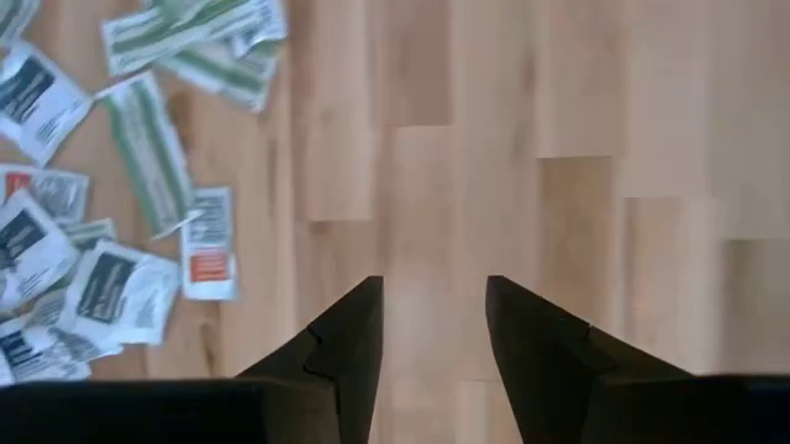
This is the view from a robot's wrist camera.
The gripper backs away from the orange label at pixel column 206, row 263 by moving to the right.
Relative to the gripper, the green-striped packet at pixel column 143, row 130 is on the left.
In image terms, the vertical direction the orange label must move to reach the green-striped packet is up.
